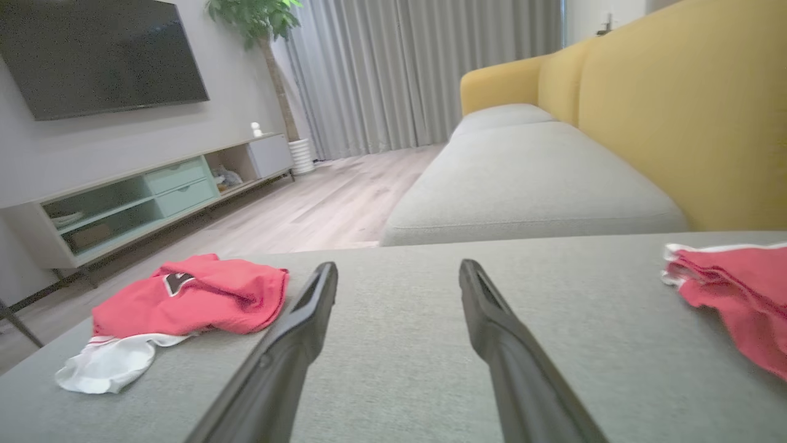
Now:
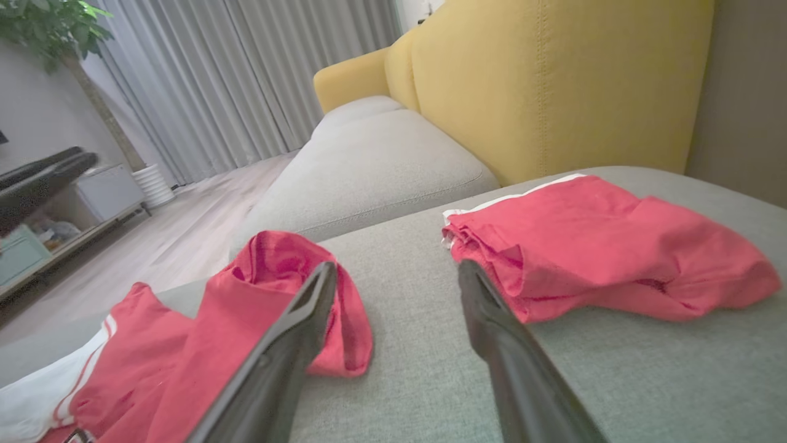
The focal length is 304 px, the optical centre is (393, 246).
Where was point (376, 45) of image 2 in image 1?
[532, 52]
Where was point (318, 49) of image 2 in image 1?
[470, 51]
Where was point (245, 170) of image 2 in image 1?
[376, 157]
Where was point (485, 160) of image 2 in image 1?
[672, 194]
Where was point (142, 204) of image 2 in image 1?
[290, 170]
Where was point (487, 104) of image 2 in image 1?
[692, 134]
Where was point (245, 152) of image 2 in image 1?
[379, 140]
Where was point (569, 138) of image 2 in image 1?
out of view
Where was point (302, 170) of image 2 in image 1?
[456, 167]
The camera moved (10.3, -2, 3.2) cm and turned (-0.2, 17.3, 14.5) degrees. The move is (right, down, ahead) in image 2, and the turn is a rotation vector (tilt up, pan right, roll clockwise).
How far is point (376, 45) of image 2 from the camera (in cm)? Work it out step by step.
Match in image 1: (532, 52)
Lens distortion: small
With the camera's turn undone = (532, 52) rotated by (0.2, -17.3, -14.5) degrees = (385, 47)
Parallax in x = 385 − 376 = 9 px, too small to triangulate
Depth by eye ≈ 311.6 cm
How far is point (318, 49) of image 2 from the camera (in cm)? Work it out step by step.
Match in image 1: (470, 51)
Lens distortion: small
With the camera's turn undone = (470, 51) rotated by (0.2, -17.3, -14.5) degrees = (327, 49)
Parallax in x = 327 − 318 = 9 px, too small to triangulate
Depth by eye ≈ 307.6 cm
